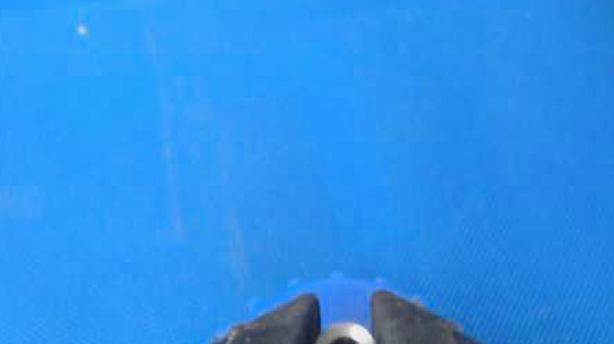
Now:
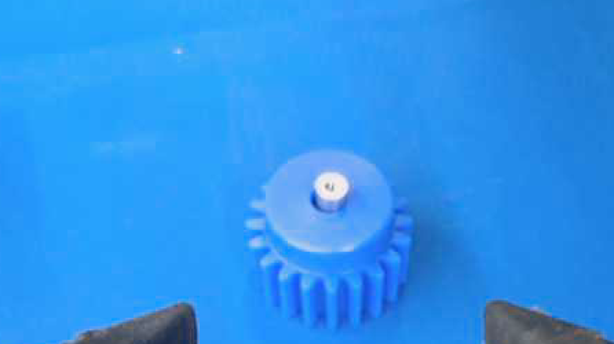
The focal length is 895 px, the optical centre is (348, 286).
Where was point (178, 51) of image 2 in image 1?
[78, 26]
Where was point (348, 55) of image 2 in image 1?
[365, 38]
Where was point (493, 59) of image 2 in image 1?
[602, 50]
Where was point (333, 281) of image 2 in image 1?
out of view
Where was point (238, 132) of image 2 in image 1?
[179, 184]
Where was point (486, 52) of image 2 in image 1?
[590, 37]
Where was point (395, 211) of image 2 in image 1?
out of view
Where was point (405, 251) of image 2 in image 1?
out of view
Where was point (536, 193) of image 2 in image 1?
out of view
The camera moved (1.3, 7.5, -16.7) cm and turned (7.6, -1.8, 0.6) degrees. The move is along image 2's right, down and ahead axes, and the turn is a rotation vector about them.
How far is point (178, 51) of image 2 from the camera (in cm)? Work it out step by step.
Match in image 1: (78, 26)
Lens distortion: small
Corrected for the turn = (78, 26) rotated by (-7.6, 1.8, -0.6) degrees = (114, 155)
Parallax in y = 155 - 51 = 104 px
Pixels from centre = 155 - 286 = -131 px
Depth = (focal length * move down - pixels from centre * move ahead) / parallax = (895 * 7.5 - (-131) * (-16.7)) / 104 = (6712.5 - 2187.7) / 104 = 4524.8 / 104 = 43.5 cm
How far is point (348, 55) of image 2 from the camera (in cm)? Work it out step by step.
Match in image 1: (365, 38)
Lens distortion: small
Corrected for the turn = (365, 38) rotated by (-7.6, 1.8, -0.6) degrees = (390, 162)
Parallax in y = 162 - 55 = 107 px
Pixels from centre = 162 - 286 = -124 px
Depth = (focal length * move down - pixels from centre * move ahead) / parallax = (895 * 7.5 - (-124) * (-16.7)) / 107 = (6712.5 - 2070.8) / 107 = 4641.7 / 107 = 43.4 cm
